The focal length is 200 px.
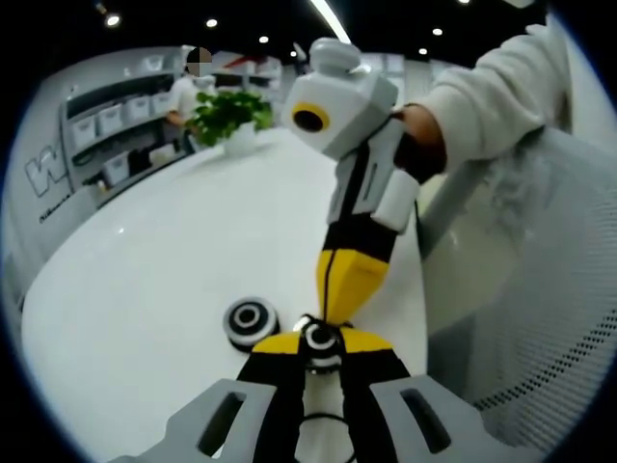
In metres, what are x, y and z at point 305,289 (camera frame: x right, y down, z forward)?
(-0.010, 0.048, 0.181)

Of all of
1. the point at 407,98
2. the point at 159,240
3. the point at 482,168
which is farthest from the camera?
the point at 407,98

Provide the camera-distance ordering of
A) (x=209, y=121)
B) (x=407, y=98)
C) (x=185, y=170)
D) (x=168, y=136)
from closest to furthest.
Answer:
(x=209, y=121)
(x=185, y=170)
(x=168, y=136)
(x=407, y=98)

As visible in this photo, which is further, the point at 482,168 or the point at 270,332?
the point at 482,168

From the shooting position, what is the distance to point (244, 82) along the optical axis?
251.6 centimetres

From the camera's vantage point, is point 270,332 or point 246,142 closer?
point 270,332

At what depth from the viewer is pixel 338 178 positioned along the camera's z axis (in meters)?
0.168

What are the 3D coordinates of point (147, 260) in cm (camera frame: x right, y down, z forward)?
(-24.7, 3.5, 22.5)

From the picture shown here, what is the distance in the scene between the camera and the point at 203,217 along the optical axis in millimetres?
317

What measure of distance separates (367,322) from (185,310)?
16.8 cm

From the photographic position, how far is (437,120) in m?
0.127

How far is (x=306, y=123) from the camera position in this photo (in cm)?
13.2

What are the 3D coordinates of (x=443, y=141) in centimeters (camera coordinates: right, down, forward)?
(10.6, -7.9, 13.2)

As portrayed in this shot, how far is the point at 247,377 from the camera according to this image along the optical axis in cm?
6.1

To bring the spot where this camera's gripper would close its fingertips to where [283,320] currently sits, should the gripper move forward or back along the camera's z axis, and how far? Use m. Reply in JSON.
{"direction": "forward", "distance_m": 0.039}

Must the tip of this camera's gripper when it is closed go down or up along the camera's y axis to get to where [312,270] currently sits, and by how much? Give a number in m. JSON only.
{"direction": "up", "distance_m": 0.025}

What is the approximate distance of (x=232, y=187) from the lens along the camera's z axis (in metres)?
0.423

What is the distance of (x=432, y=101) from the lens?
0.428 ft

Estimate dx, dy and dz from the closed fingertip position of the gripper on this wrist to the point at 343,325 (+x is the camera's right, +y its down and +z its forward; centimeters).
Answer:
(1.5, 0.1, 1.2)

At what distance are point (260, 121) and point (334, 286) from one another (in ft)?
2.523

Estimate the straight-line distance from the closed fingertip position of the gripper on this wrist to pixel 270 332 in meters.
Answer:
0.038

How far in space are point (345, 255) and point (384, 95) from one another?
107mm

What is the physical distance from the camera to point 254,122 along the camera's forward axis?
2.234 ft

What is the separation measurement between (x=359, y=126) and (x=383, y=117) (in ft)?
0.061

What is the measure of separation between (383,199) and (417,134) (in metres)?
0.073

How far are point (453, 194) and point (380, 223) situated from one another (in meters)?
0.175

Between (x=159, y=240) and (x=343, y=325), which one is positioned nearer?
(x=343, y=325)
